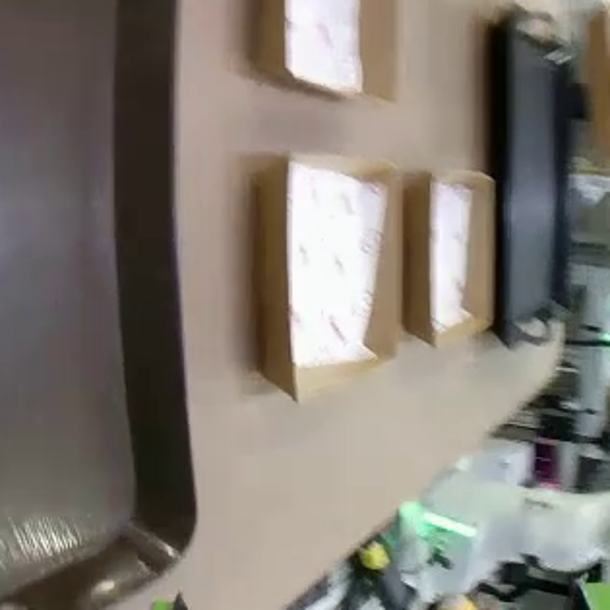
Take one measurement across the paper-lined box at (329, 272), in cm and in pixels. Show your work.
Physical size ≈ 15.5 cm
Edges: (329, 157), (329, 388)
Size in the image = 388 - 157 = 231 px
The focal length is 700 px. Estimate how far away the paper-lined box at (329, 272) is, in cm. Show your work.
Distance = focal length * physical size / size in the image = 700 * 15.5 / 231 = 47.0 cm
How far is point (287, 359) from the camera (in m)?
0.418
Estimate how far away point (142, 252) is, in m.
0.313
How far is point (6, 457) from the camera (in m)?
0.270
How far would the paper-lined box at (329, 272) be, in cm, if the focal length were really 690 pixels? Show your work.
Distance = focal length * physical size / size in the image = 690 * 15.5 / 231 = 46.3 cm
